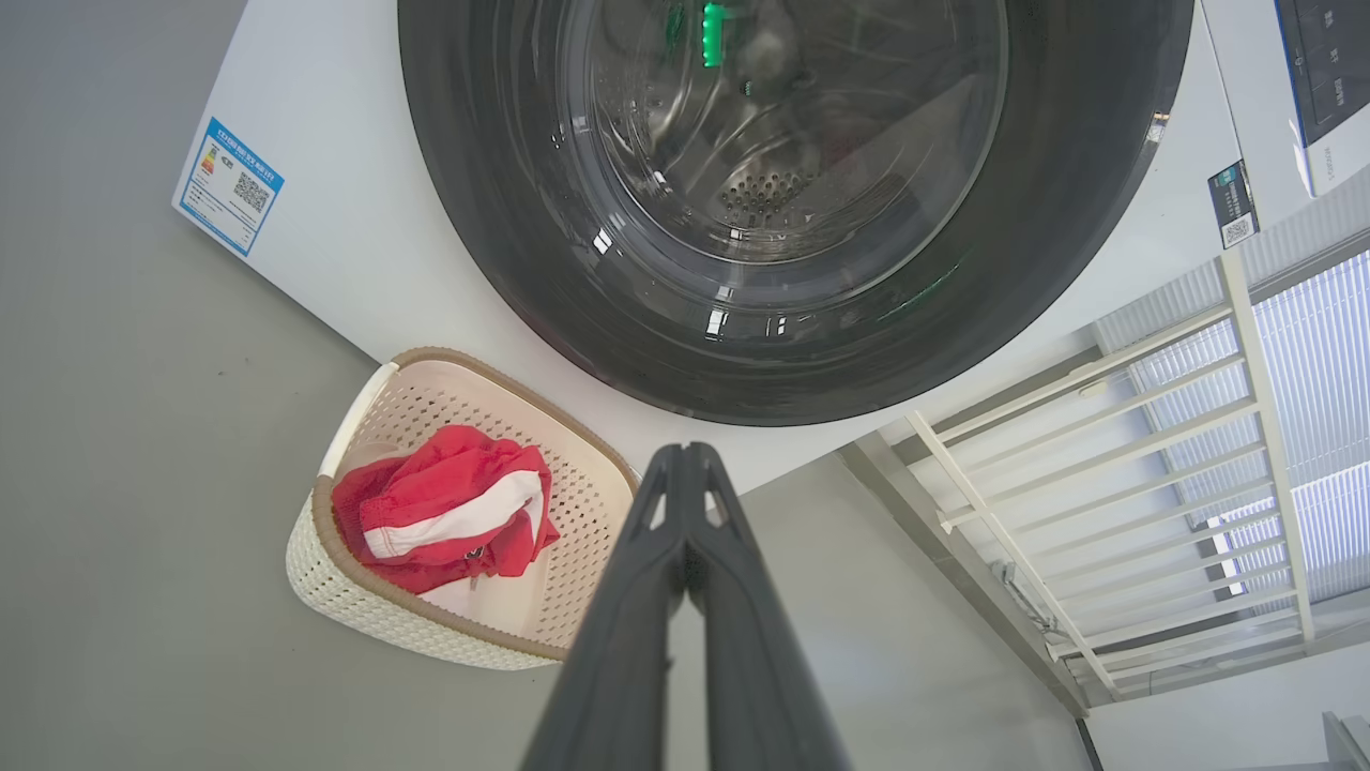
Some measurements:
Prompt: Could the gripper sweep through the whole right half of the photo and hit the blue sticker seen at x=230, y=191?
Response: No

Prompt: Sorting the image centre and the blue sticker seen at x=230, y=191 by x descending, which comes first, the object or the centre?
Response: The centre

